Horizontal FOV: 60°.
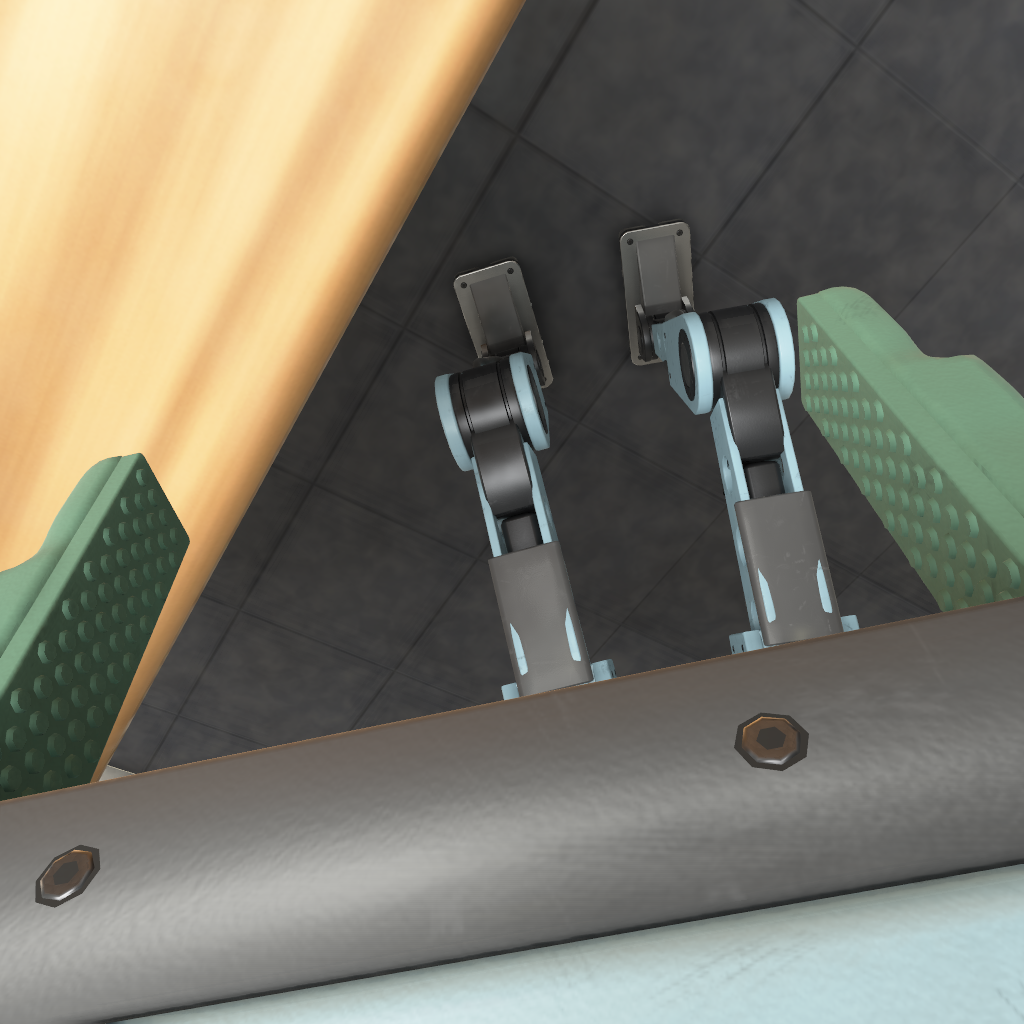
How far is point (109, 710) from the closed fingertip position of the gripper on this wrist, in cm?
7.1

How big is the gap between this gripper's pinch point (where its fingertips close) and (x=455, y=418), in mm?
653

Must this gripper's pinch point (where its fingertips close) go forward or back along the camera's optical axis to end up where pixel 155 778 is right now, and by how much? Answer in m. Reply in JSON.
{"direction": "back", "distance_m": 0.083}

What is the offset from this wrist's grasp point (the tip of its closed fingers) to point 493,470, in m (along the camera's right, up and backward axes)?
(-0.010, 0.023, -0.644)

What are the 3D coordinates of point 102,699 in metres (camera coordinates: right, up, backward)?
(-0.057, -0.026, -0.124)

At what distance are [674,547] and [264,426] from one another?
1.188m

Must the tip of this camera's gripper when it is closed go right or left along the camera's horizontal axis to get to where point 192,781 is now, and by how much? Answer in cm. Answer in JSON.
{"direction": "left", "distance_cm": 1.8}

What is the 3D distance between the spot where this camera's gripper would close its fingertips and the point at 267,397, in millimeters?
236

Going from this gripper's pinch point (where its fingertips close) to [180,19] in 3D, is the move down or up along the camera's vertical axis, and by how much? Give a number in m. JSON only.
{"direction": "up", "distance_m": 0.145}

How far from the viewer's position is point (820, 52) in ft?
3.528

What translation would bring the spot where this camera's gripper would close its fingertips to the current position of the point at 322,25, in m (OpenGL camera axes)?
(-0.055, 0.144, -0.138)

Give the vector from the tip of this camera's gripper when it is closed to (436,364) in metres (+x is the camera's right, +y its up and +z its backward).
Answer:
(-0.103, 0.199, -1.132)

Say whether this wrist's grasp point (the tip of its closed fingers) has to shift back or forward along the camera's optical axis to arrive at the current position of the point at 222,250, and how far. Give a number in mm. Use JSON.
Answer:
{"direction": "forward", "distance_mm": 178}

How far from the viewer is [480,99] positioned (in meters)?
1.086

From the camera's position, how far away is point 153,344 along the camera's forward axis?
34.9 centimetres

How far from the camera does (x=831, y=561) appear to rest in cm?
153.2

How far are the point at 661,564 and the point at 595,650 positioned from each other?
221 mm

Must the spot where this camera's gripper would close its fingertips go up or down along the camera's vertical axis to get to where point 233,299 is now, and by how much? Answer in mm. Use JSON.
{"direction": "up", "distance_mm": 67}

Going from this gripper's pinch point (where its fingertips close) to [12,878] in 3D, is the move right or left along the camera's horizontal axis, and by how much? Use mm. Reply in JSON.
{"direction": "left", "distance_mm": 30}

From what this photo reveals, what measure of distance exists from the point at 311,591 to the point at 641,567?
566 millimetres
